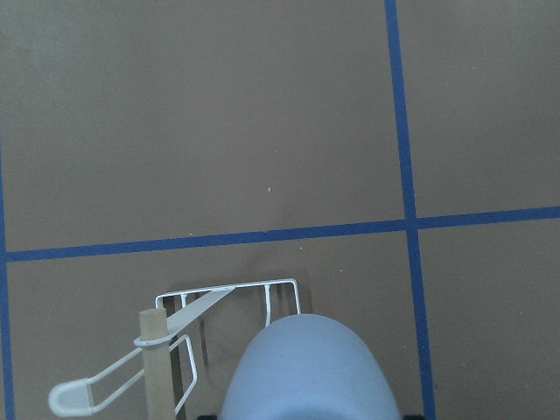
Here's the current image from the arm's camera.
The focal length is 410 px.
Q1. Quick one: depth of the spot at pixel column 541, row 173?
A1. 35.5 cm.

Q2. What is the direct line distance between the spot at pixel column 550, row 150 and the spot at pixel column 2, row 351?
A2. 55.5 cm.

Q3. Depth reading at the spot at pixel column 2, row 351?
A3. 40.7 cm.

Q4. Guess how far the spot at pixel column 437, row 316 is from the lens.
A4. 36.1 cm.

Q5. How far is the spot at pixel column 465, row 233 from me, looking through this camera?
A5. 36.1 cm.

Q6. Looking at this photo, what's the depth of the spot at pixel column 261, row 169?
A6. 38.4 cm.

